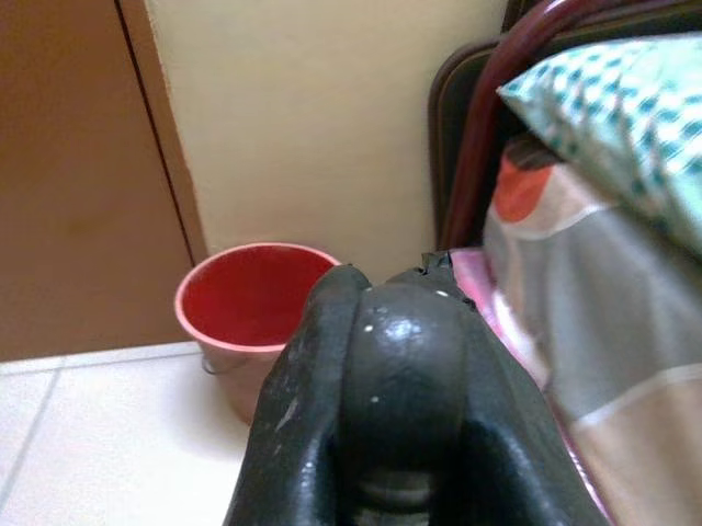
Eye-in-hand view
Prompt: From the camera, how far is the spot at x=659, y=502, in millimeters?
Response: About 397 mm.

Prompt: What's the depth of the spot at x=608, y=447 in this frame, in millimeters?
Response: About 450 mm.

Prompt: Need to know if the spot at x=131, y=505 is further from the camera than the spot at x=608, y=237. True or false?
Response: True.

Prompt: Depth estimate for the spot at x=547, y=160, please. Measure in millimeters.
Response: About 560 mm.

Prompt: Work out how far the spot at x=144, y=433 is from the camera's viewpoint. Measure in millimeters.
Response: About 882 mm.

